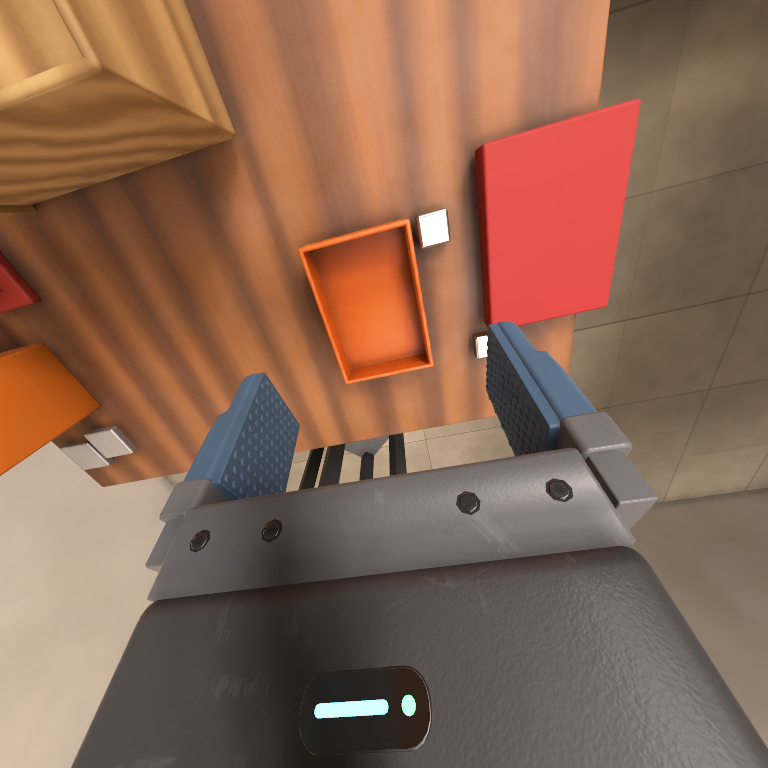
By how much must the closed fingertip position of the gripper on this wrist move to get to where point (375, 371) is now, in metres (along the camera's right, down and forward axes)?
(-0.005, -0.009, 0.095)

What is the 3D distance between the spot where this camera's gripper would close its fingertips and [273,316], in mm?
133

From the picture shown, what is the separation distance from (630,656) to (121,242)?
0.295 metres

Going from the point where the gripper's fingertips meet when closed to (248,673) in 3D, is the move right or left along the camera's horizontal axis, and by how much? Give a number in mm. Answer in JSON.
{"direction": "left", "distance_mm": 21}

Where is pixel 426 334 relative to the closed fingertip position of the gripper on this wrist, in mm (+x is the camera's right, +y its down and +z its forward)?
(31, -34, 72)

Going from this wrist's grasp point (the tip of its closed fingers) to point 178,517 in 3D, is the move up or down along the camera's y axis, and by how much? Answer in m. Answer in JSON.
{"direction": "down", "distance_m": 0.038}

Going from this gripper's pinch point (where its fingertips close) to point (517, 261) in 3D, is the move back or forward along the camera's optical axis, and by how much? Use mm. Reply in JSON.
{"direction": "forward", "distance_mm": 53}

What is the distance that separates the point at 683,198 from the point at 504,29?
1.154 metres

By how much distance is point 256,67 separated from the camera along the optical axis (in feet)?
0.498

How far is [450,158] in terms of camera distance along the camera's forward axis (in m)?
0.171

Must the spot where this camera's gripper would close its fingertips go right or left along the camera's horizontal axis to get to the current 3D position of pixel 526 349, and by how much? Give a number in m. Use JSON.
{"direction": "right", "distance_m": 0.049}

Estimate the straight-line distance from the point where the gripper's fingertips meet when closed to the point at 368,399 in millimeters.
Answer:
131

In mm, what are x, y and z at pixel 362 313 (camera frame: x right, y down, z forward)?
(-16, -53, 216)

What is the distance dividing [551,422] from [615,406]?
1516 millimetres

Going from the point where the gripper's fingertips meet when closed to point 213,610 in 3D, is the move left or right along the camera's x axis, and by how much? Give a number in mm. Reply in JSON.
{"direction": "left", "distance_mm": 31}

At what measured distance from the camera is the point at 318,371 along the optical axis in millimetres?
246

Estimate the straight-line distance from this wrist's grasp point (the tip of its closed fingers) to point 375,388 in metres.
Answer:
0.124

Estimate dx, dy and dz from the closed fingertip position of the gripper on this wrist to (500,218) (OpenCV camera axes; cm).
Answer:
(7.1, -9.8, 4.0)

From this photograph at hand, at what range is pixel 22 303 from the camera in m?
0.208

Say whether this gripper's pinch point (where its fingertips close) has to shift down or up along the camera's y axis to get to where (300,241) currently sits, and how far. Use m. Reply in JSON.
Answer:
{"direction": "up", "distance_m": 0.095}
